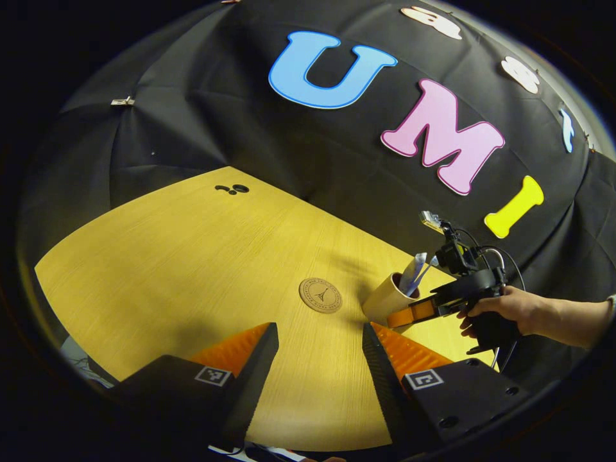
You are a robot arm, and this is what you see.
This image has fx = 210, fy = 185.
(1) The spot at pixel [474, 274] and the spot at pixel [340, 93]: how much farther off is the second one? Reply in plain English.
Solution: Along the optical axis, the spot at pixel [340, 93] is offset behind the spot at pixel [474, 274] by 25 centimeters.
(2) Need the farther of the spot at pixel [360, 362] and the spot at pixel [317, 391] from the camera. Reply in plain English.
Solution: Of the spot at pixel [360, 362] and the spot at pixel [317, 391], the more distant from the viewpoint is the spot at pixel [360, 362].
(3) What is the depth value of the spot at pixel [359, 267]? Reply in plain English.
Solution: The estimated depth of the spot at pixel [359, 267] from the camera is 51 centimeters.
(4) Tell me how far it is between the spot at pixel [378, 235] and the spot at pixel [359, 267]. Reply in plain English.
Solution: distance from the spot at pixel [378, 235] to the spot at pixel [359, 267] is roughly 28 centimeters
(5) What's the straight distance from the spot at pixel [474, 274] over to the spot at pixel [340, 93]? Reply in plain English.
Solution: A straight line from the spot at pixel [474, 274] to the spot at pixel [340, 93] would be 59 centimeters long.
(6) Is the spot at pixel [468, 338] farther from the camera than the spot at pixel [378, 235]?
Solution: No.
